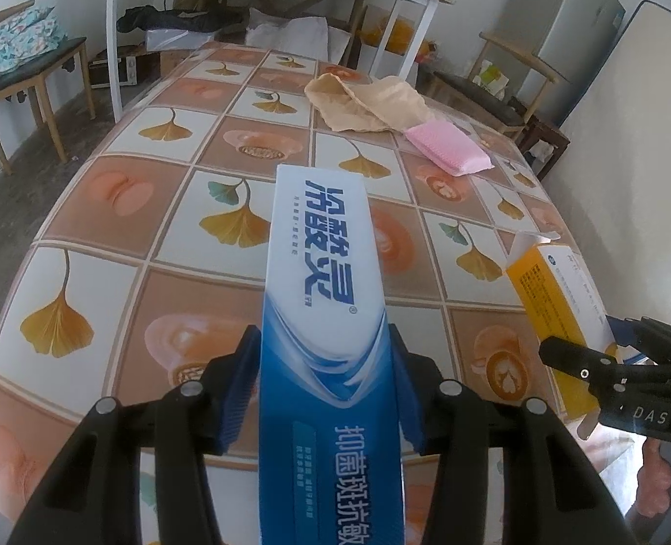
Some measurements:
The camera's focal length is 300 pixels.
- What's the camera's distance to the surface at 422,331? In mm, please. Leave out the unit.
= 195
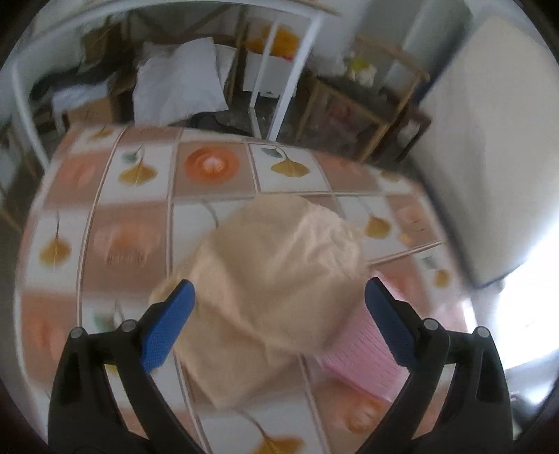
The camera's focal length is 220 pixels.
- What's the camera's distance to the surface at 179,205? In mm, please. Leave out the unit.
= 220
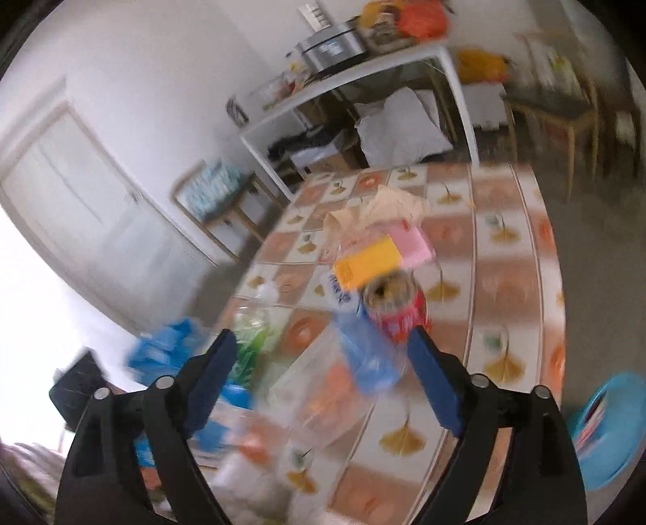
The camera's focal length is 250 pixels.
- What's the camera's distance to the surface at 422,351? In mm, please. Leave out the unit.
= 100
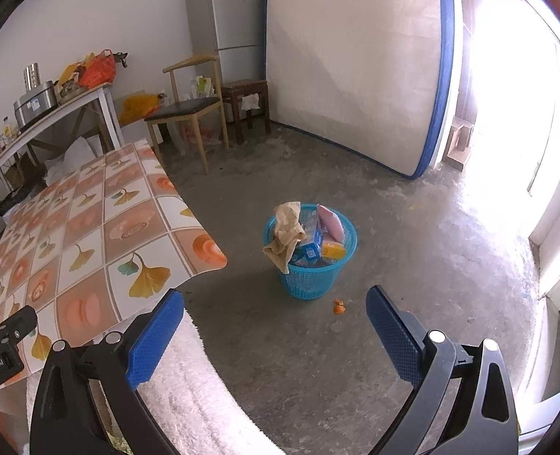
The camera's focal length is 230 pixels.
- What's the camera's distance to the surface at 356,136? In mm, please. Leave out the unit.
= 1292
